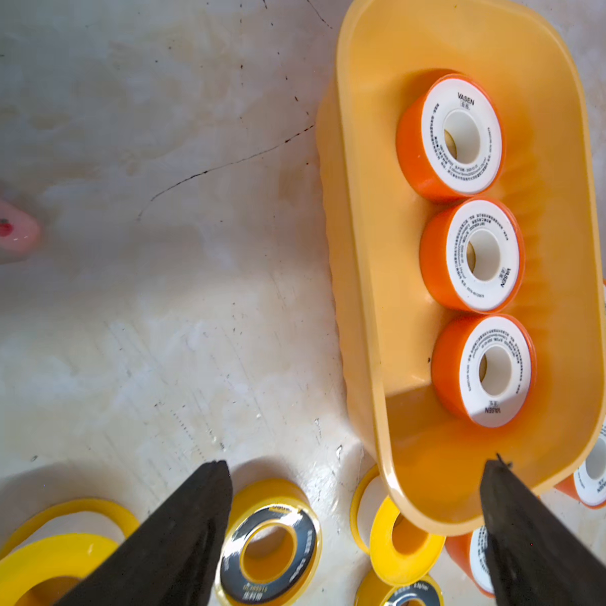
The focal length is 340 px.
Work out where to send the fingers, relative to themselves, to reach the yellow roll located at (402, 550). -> 0.032 m to the right, 0.124 m down, 0.049 m forward.
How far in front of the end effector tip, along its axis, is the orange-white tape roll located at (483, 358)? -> 0.124 m.
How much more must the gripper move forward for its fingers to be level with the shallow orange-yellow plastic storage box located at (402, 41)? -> 0.157 m.
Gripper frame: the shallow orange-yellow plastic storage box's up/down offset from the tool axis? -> 0.119 m up.
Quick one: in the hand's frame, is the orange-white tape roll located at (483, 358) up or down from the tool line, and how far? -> 0.053 m down.
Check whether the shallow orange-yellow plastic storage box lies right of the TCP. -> Yes.
